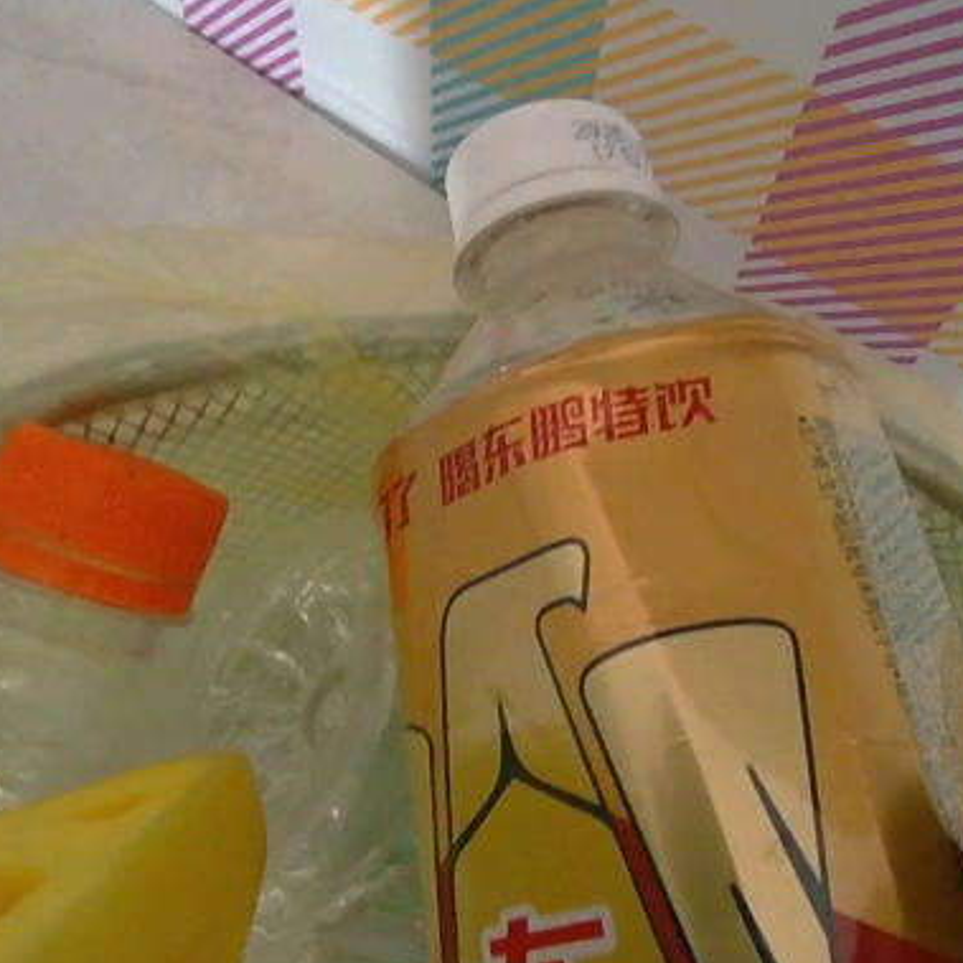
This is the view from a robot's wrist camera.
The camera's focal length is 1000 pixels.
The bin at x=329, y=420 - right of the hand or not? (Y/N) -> N
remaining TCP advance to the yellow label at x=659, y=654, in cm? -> 0.7 cm ahead.
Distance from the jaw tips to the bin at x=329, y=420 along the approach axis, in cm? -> The bin at x=329, y=420 is 7.3 cm ahead.
